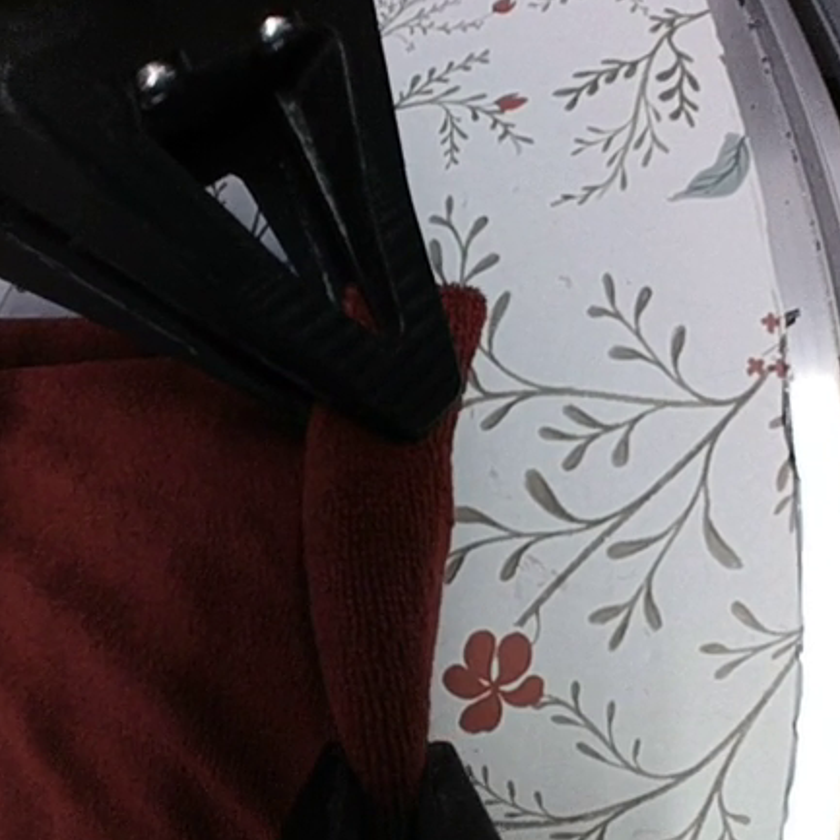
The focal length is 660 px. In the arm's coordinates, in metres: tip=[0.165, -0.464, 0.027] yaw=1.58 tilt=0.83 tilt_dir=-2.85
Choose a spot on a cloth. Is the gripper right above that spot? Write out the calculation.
Cloth: at (88, 602)
Where the gripper would land: (388, 767)
Gap right in the picture: about -0.072 m
Gap up in the picture: about 0.027 m
Picture right, in the arm's axes = (cos(yaw), sin(yaw)) = (cos(1.58), sin(1.58)) = (-0.009, 1.000)
Picture up, in the arm's axes = (-sin(yaw), cos(yaw)) = (-1.000, -0.009)
Move = gap right * picture right + gap up * picture up = -0.072 * (-0.009, 1.000) + 0.027 * (-1.000, -0.009) = (-0.026, -0.072) m
New position = tip + move = (0.165, -0.464) + (-0.026, -0.072) = (0.139, -0.536) m
Distance to move = sqrt((-0.026)^2 + (-0.072)^2) = 0.077 m
Lined up (within 0.02 m)? 0.077 >= 0.02, so no
